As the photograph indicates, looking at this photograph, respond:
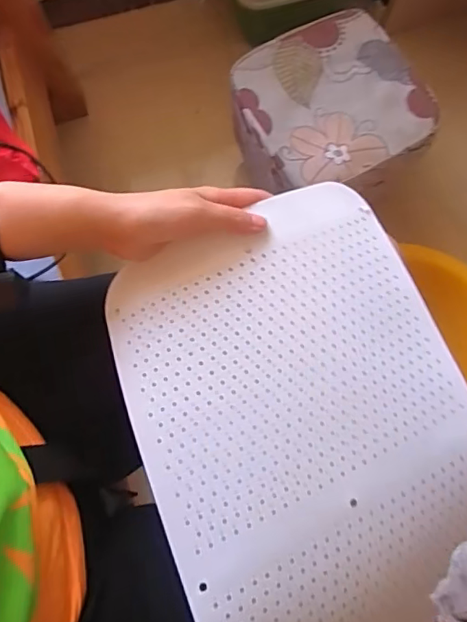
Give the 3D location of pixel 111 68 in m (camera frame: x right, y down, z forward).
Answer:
(-0.263, -0.539, 1.071)

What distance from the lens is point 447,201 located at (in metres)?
1.169

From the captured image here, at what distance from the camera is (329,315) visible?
0.436 metres

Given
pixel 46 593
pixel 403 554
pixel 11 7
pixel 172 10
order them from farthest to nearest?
pixel 172 10, pixel 11 7, pixel 403 554, pixel 46 593

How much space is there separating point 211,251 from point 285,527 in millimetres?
213

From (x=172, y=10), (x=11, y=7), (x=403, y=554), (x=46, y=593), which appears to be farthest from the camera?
(x=172, y=10)

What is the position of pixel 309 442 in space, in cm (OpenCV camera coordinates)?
(6.0, 9.4, 42.3)

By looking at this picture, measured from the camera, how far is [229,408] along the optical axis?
1.378ft

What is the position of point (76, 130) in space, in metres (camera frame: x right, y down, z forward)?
(-0.334, -0.399, 1.083)

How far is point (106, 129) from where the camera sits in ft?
3.574

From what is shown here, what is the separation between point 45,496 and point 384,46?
0.742m

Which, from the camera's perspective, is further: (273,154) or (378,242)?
(273,154)

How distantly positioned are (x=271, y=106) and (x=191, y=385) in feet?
1.618

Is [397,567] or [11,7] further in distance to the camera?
[11,7]

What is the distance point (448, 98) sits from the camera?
43.39 inches

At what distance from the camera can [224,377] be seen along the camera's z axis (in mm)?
423

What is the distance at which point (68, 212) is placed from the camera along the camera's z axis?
0.395 metres

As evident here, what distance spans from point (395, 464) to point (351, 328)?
0.109 metres

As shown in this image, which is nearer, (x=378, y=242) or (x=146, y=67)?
(x=378, y=242)

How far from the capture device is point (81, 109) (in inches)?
39.96

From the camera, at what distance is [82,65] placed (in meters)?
1.055

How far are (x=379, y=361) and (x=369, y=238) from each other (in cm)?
11.0

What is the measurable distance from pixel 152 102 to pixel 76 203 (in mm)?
797
